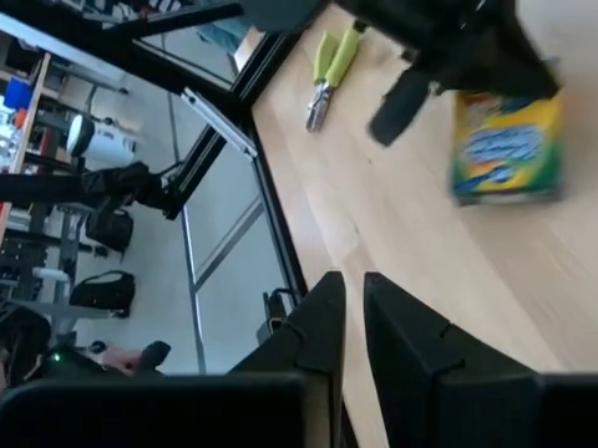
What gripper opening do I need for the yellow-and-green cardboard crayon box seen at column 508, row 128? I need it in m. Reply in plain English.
Close to 0.074 m.
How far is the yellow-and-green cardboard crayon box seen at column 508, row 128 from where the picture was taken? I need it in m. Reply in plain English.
Approximately 0.292 m.
